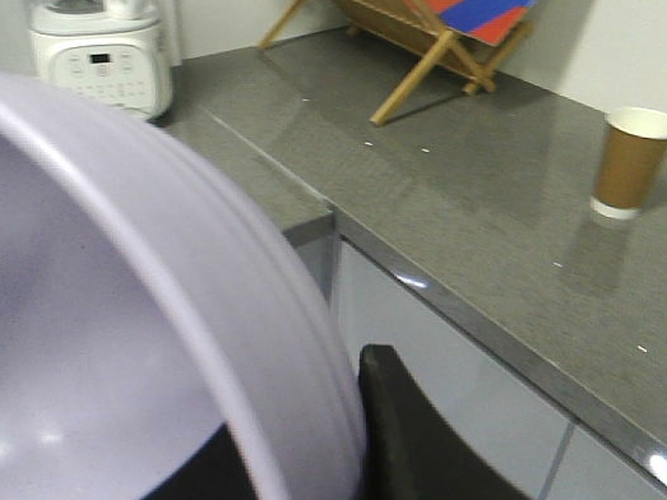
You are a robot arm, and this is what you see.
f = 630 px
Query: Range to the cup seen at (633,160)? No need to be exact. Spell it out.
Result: seven hundred ninety-five millimetres
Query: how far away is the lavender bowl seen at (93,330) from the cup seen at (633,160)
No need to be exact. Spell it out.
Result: seven hundred seventy-nine millimetres
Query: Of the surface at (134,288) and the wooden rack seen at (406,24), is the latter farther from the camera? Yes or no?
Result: yes
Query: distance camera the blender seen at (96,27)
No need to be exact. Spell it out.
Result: nine hundred forty-one millimetres
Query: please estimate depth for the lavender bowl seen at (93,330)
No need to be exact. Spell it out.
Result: one hundred sixty-two millimetres
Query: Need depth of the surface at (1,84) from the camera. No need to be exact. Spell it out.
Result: eighty-two millimetres
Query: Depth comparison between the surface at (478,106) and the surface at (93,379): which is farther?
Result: the surface at (478,106)
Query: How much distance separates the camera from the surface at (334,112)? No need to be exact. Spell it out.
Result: one thousand one hundred fourteen millimetres
